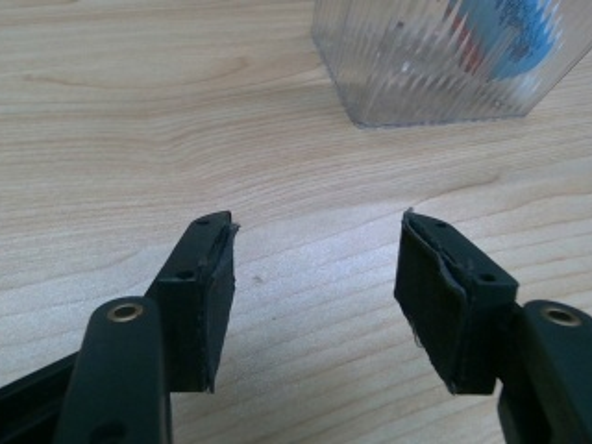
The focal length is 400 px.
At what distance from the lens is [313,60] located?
0.682 feet

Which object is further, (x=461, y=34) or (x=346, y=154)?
(x=346, y=154)

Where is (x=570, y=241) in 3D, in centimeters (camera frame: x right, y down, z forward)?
(11.5, 0.8, 17.3)

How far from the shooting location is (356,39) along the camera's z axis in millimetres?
171

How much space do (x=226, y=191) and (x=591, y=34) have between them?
159 millimetres

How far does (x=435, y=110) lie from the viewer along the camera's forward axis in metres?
0.186

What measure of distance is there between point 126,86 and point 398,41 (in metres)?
0.116

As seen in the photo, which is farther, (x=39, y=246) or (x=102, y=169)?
(x=102, y=169)

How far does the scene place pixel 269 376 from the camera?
0.398 ft

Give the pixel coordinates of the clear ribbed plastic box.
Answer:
(457,63)

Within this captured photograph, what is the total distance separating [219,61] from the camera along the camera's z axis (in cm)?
19.4

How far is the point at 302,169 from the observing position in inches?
6.58

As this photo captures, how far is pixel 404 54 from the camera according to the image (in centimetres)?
15.3

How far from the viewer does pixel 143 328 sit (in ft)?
0.203

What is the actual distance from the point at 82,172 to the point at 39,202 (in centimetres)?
1.8

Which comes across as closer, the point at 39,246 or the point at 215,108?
the point at 39,246

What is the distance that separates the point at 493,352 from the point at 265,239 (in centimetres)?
8.7

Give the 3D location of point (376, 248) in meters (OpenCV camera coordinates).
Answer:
(0.030, 0.010, 0.153)
